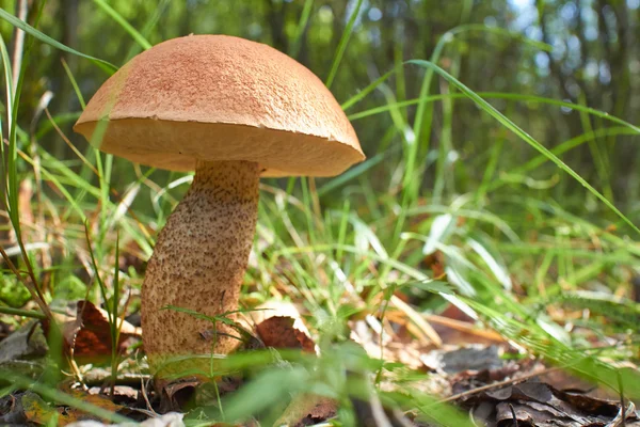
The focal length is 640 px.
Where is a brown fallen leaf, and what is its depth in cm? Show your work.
Location: (95, 334)
Opposite edges: (63, 329), (139, 336)
Span in pixels = √((139 − 63)² + (336 − 329)²) = 76 px
Physical span ≈ 3.1 cm
Distance from the camera = focal length × physical span ÷ span in pixels = 640 × 3.1 ÷ 76 = 26.1 cm
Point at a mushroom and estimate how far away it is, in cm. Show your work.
Location: (227, 157)
Opposite edges: (173, 372), (237, 38)
Span in pixels = √((237 − 173)² + (372 − 38)²) = 340 px
Physical span ≈ 12.9 cm
Distance from the camera = focal length × physical span ÷ span in pixels = 640 × 12.9 ÷ 340 = 24.3 cm
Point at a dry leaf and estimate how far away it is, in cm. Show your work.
Location: (284, 334)
Opposite edges: (256, 326), (314, 345)
Span in pixels = √((314 − 256)² + (345 − 326)²) = 61 px
Physical span ≈ 2.5 cm
Distance from the camera = focal length × physical span ÷ span in pixels = 640 × 2.5 ÷ 61 = 26.2 cm
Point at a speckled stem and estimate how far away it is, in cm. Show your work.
Location: (200, 264)
Opposite edges: (161, 375), (234, 161)
Span in pixels = √((234 − 161)² + (375 − 161)²) = 226 px
Physical span ≈ 9.1 cm
Distance from the camera = focal length × physical span ÷ span in pixels = 640 × 9.1 ÷ 226 = 25.8 cm
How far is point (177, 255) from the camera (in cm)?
25.6
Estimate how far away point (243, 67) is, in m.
0.23
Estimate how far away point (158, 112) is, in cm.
21.5
